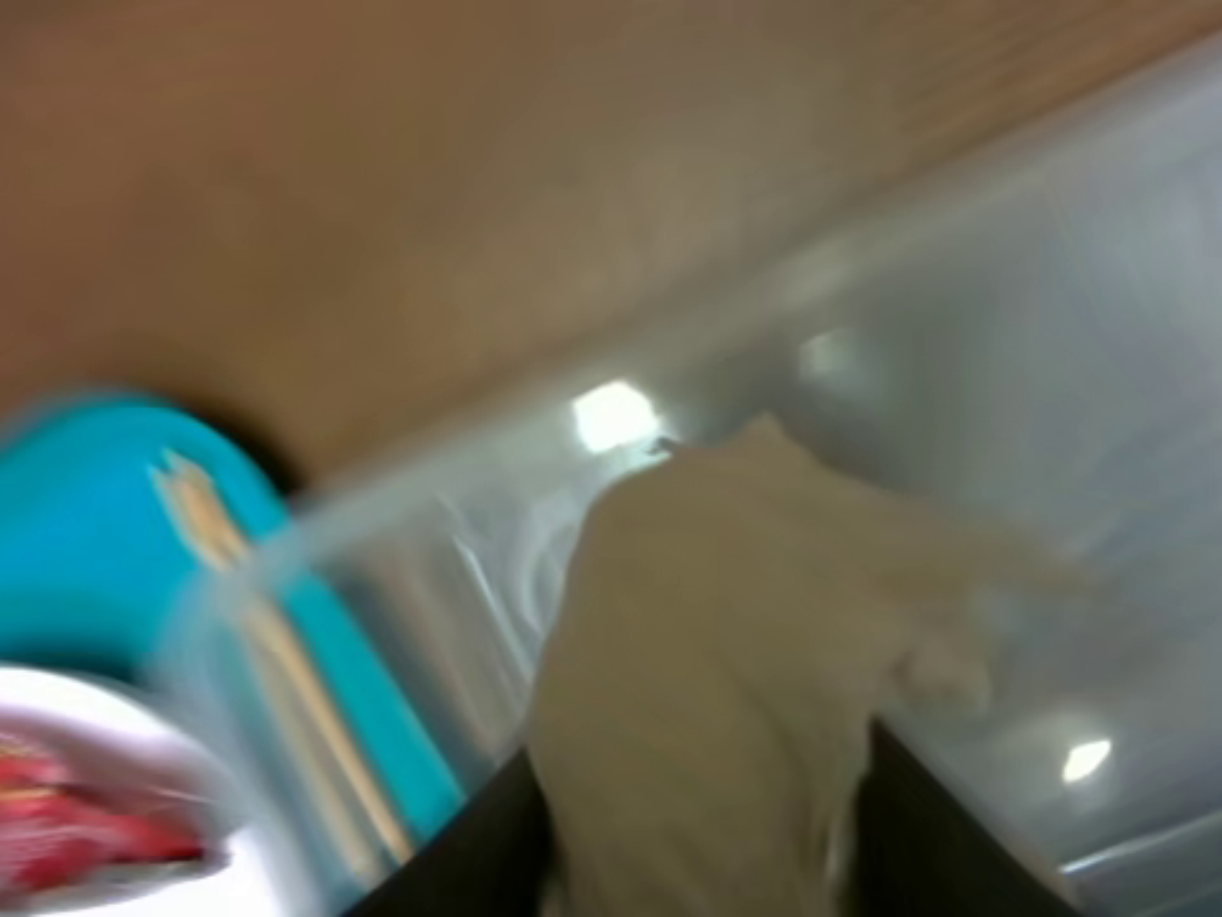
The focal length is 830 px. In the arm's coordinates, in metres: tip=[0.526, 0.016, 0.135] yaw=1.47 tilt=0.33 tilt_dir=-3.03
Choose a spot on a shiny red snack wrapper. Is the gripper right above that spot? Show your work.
Shiny red snack wrapper: pixel (14, 831)
Going straight down, the gripper lands at: (747, 529)
Offset right in the picture ≈ -0.209 m
Offset up in the picture ≈ -0.090 m
Picture right, in the arm's axes = (cos(yaw), sin(yaw)) = (cos(1.47), sin(1.47)) = (0.101, 0.995)
Picture up, in the arm's axes = (-sin(yaw), cos(yaw)) = (-0.995, 0.101)
Move = offset right × picture right + offset up × picture up = -0.209 × (0.101, 0.995) + (-0.090) × (-0.995, 0.101) = (0.068, -0.217) m
Target = tip + move = (0.526, 0.016) + (0.068, -0.217) = (0.594, -0.201) m
Length of the move = √(0.068² + (-0.217)²) = 0.227 m
Lined up (within 0.02 m)? 0.227 ≥ 0.02, so no
